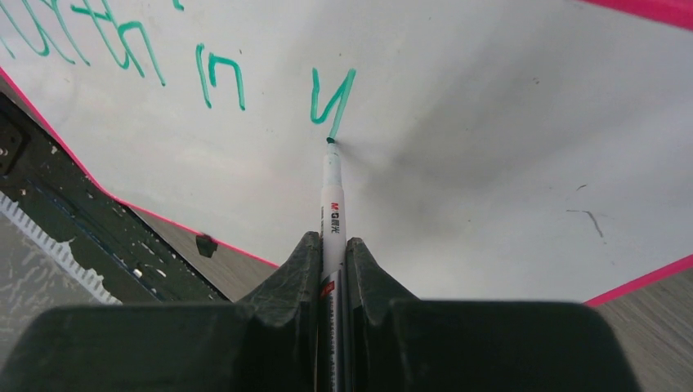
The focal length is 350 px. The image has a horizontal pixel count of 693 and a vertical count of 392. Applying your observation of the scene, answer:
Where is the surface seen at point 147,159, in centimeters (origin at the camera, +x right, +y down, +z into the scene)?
(-15.7, -3.3, 28.3)

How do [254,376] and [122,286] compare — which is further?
[122,286]

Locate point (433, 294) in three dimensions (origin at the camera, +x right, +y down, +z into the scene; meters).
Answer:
(0.069, 0.071, 0.265)

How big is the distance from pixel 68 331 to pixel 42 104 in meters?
0.33

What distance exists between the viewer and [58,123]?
0.29m

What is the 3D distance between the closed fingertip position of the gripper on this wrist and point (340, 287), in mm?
41

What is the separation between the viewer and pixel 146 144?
0.26m

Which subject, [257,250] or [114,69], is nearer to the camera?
[114,69]

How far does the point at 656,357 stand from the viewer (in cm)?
32.9

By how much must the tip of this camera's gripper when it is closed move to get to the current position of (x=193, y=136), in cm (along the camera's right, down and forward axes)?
(-9.5, -6.0, 8.3)

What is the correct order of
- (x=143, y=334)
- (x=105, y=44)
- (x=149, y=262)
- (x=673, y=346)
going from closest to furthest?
(x=143, y=334)
(x=105, y=44)
(x=673, y=346)
(x=149, y=262)

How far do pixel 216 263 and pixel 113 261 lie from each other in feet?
0.46

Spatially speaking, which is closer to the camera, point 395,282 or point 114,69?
point 395,282

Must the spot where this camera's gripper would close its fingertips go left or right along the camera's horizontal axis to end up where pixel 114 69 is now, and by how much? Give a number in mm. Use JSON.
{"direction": "left", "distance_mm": 132}

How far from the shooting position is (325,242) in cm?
12.8

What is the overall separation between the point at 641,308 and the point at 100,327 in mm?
427

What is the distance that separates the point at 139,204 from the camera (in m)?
0.37

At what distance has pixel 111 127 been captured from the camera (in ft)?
0.86

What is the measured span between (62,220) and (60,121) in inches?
8.38

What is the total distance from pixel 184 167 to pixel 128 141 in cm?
4.9

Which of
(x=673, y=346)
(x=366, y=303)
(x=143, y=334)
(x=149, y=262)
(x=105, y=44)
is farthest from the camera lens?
(x=149, y=262)

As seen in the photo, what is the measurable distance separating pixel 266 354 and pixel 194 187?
0.876 feet

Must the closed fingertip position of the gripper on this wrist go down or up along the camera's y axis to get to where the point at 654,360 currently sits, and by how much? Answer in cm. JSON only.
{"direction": "down", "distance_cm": 13.3}

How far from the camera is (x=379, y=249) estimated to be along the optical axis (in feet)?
0.81

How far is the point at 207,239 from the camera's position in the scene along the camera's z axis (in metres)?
0.37

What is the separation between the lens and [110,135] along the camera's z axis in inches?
10.74

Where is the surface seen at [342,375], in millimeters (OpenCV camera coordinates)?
(0, 43, 87)
